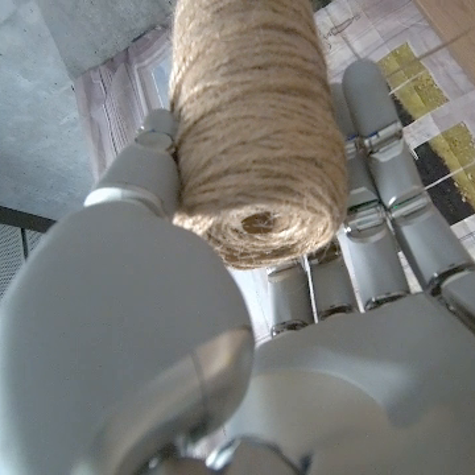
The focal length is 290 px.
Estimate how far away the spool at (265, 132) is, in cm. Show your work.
Real size ≈ 5.3 cm
Opposite edges: (175, 136), (338, 129)
Size in the image = √((338 - 175)² + (136 - 129)²) = 163 px
Depth = focal length · real size / size in the image = 290 · 5.3 / 163 = 9.4 cm
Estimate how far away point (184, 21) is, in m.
0.101
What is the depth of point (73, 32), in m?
0.824
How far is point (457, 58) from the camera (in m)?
0.544
